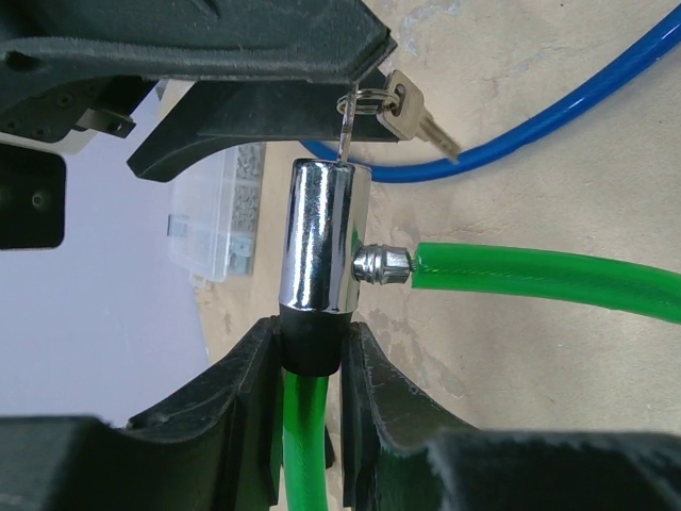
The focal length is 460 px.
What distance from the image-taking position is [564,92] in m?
0.234

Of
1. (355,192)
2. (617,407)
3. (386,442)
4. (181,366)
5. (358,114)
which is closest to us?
(386,442)

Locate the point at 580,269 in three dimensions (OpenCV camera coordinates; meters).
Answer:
(0.061, 0.004, 0.116)

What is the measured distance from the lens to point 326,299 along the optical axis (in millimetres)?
118

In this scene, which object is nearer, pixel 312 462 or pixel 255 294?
pixel 312 462

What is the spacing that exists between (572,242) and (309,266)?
16.8 centimetres

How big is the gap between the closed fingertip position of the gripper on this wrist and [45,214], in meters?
0.131

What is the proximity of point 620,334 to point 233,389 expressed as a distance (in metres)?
0.195

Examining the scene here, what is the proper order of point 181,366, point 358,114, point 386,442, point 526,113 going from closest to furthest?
point 386,442 → point 358,114 → point 526,113 → point 181,366

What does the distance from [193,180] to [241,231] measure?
0.299ft

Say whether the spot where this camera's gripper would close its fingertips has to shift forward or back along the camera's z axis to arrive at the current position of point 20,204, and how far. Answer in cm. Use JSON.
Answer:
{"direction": "forward", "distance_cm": 3.2}

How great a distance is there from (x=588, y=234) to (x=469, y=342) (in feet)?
0.300

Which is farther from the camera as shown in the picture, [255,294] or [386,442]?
[255,294]

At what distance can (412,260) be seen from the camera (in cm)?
12.3

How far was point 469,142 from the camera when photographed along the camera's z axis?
0.909 feet

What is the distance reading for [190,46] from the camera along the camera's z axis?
103 millimetres

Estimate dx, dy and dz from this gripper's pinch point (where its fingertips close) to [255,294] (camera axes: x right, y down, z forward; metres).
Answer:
(-0.079, 0.014, 0.322)

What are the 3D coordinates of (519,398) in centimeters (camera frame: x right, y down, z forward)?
(9.8, 7.8, 24.8)

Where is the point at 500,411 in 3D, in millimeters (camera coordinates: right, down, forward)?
(90, 88, 257)

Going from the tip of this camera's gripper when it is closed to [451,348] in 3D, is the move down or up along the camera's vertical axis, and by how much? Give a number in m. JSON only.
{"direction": "down", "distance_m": 0.032}

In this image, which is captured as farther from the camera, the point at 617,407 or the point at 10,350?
the point at 10,350

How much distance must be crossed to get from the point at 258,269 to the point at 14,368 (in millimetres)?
259

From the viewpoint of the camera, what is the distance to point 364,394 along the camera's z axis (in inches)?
3.43

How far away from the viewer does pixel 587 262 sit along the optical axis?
11.7 cm

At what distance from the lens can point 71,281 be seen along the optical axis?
523 millimetres

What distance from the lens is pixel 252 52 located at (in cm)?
9.9

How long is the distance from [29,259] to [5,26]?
1.606 ft
